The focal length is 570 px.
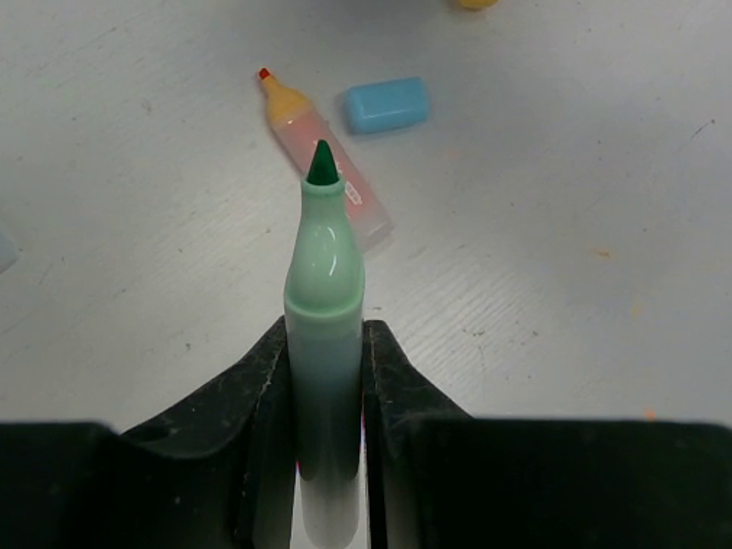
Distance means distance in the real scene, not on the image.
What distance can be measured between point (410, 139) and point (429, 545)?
0.29 metres

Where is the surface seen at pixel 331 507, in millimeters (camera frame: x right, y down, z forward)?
(-8, 54, 132)

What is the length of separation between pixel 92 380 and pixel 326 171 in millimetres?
210

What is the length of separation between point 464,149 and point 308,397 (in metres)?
0.23

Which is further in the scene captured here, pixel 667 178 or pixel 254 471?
pixel 667 178

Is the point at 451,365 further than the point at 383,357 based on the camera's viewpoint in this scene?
Yes

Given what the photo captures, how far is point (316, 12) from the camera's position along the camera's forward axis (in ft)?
0.98

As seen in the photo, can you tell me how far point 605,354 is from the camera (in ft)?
1.06

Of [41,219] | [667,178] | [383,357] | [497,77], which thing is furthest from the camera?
[667,178]

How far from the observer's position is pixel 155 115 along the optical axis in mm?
273

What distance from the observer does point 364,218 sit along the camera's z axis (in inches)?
11.11

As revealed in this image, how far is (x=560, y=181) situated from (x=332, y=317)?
26.1 centimetres

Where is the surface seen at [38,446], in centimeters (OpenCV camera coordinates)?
(-2.0, 1.0, 3.4)

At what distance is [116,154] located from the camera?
267 millimetres

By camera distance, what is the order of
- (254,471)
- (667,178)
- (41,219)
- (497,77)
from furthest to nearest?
1. (667,178)
2. (497,77)
3. (41,219)
4. (254,471)

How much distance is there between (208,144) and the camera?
27.8 centimetres

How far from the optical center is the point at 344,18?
30.3 centimetres

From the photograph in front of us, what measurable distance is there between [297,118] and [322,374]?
197 mm

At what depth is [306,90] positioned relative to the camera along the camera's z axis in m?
0.29

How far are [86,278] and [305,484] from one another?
180mm

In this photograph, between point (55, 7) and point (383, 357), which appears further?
point (55, 7)

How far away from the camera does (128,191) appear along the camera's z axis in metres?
0.27

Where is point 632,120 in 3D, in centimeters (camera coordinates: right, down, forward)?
(16.0, -9.2, 34.2)
